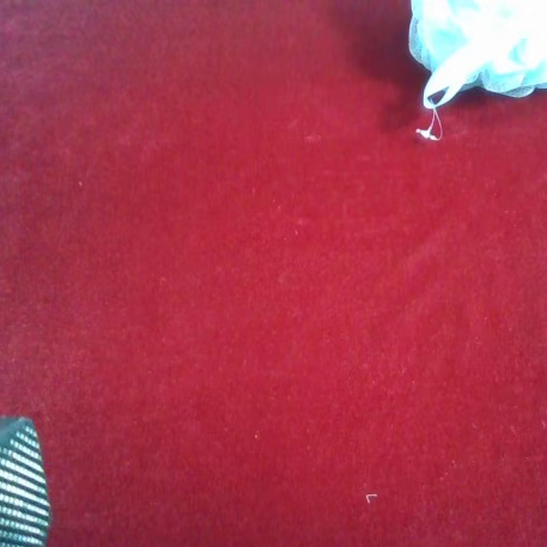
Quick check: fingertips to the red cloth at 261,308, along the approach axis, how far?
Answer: About 27.9cm.
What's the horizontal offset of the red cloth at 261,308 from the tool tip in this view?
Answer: It's 3.6cm left.
